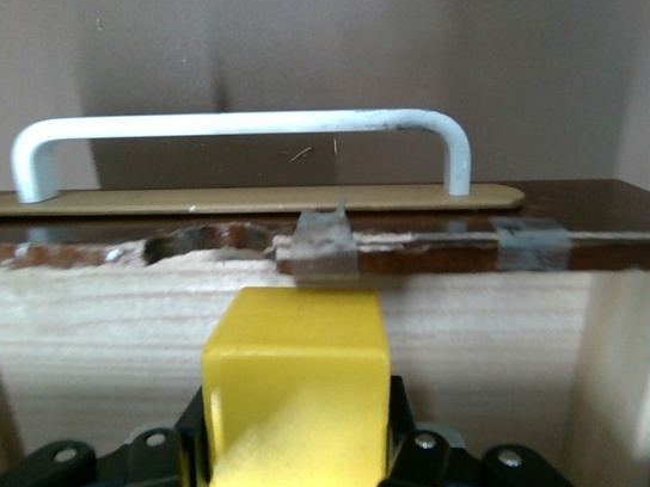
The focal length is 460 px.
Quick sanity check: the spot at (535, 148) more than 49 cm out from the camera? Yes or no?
no
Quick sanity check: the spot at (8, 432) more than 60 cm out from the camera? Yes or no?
no
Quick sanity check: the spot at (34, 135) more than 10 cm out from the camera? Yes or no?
yes
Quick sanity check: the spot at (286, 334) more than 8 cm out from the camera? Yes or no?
yes
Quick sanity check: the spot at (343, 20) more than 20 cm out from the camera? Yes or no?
yes
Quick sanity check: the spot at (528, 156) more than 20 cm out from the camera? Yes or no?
yes
